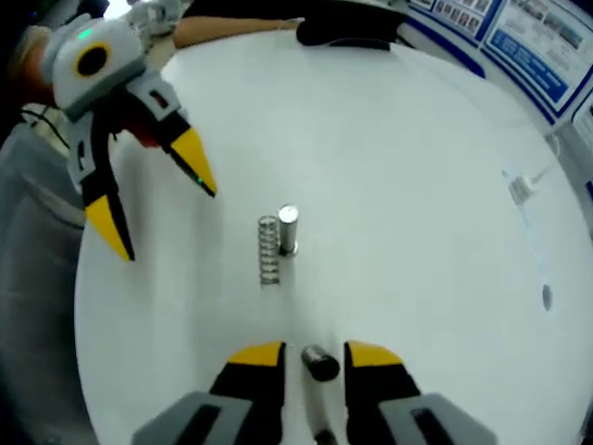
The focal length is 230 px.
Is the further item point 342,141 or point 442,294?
point 342,141

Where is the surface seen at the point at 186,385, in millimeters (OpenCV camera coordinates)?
(-88, 122, 128)

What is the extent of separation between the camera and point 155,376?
0.127m

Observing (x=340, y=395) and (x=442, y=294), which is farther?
(x=442, y=294)

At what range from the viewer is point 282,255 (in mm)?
180

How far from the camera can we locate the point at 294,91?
283 mm

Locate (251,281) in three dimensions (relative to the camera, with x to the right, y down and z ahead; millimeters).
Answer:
(-35, 45, 170)

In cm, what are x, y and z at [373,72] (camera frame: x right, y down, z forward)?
(13.4, -28.0, 33.9)

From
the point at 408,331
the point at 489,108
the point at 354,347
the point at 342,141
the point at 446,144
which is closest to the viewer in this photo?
the point at 354,347

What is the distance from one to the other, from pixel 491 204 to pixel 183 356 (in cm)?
37.9

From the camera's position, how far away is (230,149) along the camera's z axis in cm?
22.8

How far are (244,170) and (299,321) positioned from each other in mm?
146

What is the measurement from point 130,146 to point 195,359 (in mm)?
264

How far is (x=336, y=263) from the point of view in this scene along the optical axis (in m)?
0.179

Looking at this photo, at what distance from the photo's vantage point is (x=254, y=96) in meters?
0.275

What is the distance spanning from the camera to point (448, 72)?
42.5 cm

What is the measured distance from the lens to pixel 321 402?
13.0 cm

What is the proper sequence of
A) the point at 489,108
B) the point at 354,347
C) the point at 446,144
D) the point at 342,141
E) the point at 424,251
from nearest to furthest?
1. the point at 354,347
2. the point at 424,251
3. the point at 342,141
4. the point at 446,144
5. the point at 489,108

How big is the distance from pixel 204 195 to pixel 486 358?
32.5 centimetres

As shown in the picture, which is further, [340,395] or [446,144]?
[446,144]

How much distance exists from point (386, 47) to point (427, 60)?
0.457 ft

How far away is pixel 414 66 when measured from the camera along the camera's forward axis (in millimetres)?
389

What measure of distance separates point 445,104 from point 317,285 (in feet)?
1.322
